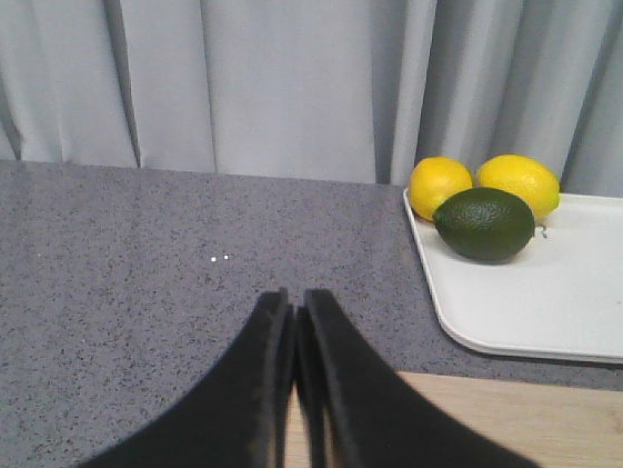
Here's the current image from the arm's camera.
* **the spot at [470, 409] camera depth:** 342 mm
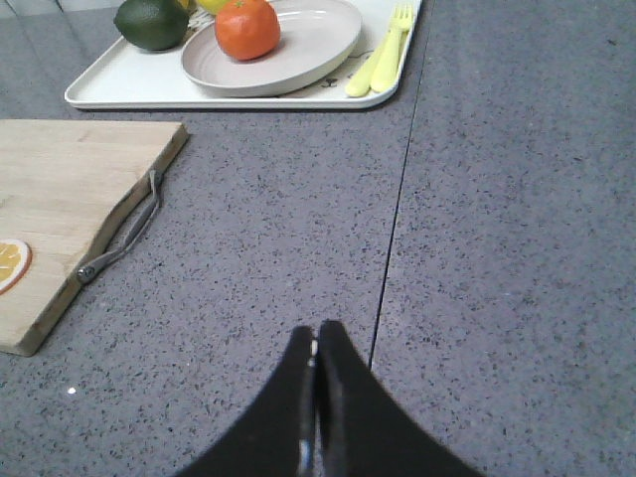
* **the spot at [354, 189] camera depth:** 382 mm
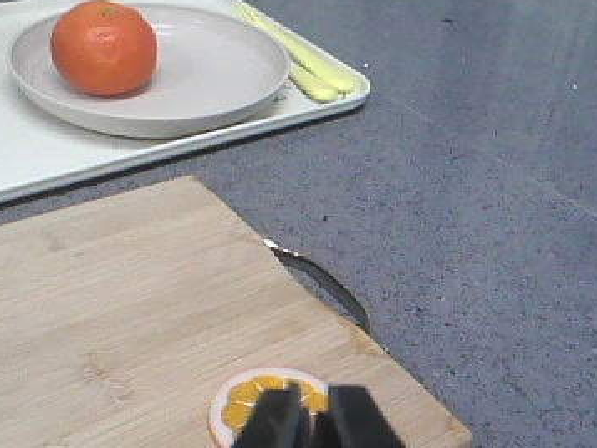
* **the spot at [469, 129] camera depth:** 613 mm
